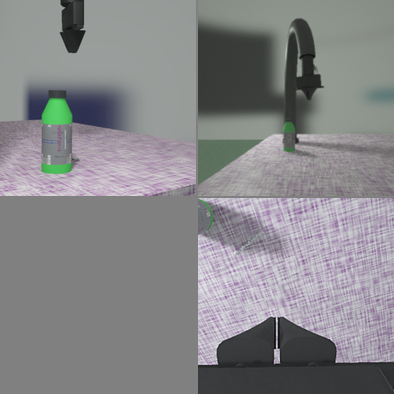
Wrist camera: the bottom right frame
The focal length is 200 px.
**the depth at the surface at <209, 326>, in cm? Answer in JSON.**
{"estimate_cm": 38.7}

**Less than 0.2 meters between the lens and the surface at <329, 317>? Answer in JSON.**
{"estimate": false}

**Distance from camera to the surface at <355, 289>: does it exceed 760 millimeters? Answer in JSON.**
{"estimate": false}

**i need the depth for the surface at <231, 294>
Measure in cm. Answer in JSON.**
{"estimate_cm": 36.3}

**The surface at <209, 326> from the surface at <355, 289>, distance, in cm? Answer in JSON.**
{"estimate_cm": 28.4}

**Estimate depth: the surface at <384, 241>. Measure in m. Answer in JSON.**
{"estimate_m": 0.352}

